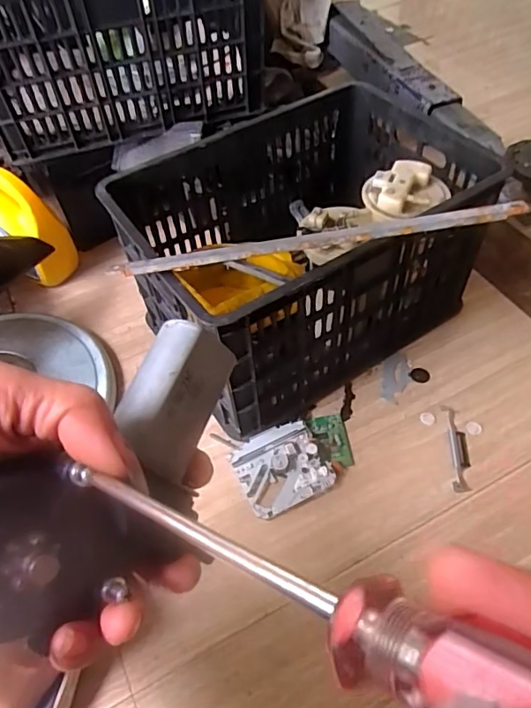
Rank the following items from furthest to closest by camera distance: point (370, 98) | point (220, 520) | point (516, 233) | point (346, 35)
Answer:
point (346, 35)
point (516, 233)
point (370, 98)
point (220, 520)

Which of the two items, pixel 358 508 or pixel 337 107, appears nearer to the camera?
pixel 358 508

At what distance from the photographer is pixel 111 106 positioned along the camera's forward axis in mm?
874

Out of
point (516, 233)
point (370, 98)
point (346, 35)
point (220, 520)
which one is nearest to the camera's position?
point (220, 520)

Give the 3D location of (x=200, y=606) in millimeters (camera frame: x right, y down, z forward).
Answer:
(-80, 310, 647)

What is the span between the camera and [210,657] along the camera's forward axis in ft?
2.028

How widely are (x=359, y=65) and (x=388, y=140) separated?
0.594 m

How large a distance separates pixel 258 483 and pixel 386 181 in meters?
0.455

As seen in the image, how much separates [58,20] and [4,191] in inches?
11.77

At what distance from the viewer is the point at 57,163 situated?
921 mm

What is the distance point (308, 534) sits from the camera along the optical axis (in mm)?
696

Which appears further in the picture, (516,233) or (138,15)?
(516,233)

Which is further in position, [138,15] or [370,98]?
[370,98]

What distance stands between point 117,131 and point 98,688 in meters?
0.830

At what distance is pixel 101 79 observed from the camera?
2.717 feet

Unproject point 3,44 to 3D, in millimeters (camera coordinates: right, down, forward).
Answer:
(-368, -435, 743)

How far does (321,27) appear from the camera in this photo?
1.495 metres

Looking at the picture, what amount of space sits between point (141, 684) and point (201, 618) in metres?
0.096

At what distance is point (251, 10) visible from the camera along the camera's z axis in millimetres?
827

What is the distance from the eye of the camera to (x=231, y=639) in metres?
0.623

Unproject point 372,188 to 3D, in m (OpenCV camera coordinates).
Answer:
(0.148, -0.229, 0.729)

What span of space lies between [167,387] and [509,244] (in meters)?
0.992

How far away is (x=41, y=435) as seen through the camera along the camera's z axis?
18.1cm
